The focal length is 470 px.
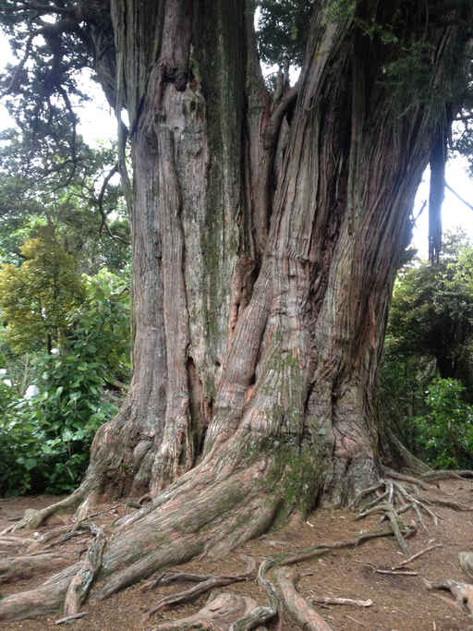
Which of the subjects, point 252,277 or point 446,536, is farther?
point 252,277

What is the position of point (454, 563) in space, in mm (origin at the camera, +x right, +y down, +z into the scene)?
(1357, 1538, 2918)

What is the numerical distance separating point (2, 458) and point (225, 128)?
4.60 m

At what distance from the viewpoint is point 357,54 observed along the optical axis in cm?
418

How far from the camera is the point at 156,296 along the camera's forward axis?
4727 millimetres

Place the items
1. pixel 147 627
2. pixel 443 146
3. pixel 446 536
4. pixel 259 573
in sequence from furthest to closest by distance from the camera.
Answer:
pixel 443 146, pixel 446 536, pixel 259 573, pixel 147 627

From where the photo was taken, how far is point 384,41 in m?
3.52

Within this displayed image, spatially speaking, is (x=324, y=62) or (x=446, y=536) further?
(x=324, y=62)

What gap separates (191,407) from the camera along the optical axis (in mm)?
4176

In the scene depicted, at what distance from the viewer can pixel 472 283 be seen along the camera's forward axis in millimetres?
10125

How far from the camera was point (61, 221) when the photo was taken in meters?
9.26

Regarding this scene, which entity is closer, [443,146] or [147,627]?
[147,627]

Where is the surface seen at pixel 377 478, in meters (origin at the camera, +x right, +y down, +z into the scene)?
(1.15, 1.33, 3.83)

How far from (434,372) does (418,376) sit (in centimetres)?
41

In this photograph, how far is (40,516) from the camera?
13.2 ft

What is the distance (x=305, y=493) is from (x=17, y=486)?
404 cm

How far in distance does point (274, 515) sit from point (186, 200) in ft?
9.54

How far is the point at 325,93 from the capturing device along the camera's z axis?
4.17m

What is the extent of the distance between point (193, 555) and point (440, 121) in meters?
4.25

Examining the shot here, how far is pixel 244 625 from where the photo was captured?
6.88 feet

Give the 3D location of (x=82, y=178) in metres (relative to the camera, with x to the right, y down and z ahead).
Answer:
(-2.88, -2.56, 8.78)

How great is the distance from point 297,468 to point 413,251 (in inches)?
251

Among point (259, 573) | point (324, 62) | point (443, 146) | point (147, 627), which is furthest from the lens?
point (443, 146)
